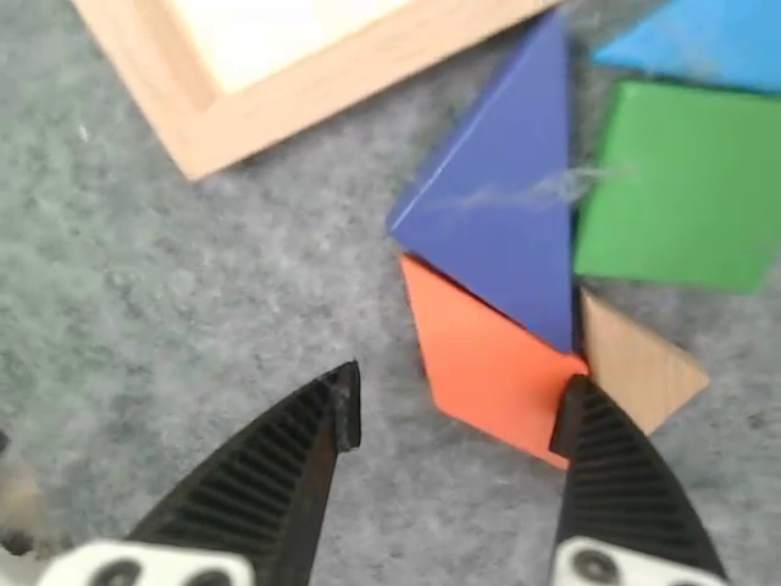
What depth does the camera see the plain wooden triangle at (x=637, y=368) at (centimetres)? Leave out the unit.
11.4
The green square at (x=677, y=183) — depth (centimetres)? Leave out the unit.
9.7
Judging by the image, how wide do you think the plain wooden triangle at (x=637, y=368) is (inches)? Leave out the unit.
0.6
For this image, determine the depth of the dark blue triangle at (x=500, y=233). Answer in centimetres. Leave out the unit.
10.3
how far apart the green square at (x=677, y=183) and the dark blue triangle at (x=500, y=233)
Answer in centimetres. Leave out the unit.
3.1
